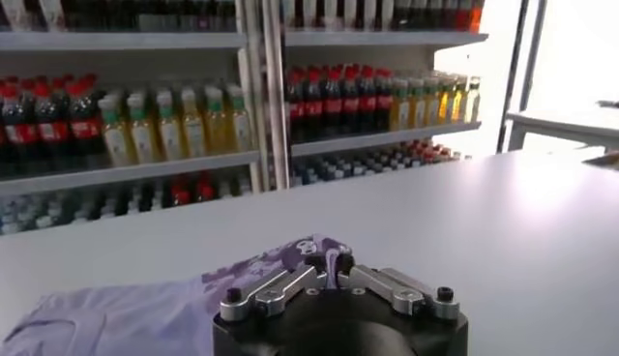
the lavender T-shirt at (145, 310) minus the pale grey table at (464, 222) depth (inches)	-5.8
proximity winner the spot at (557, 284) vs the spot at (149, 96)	spot at (557, 284)
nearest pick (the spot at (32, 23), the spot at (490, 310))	spot at (490, 310)
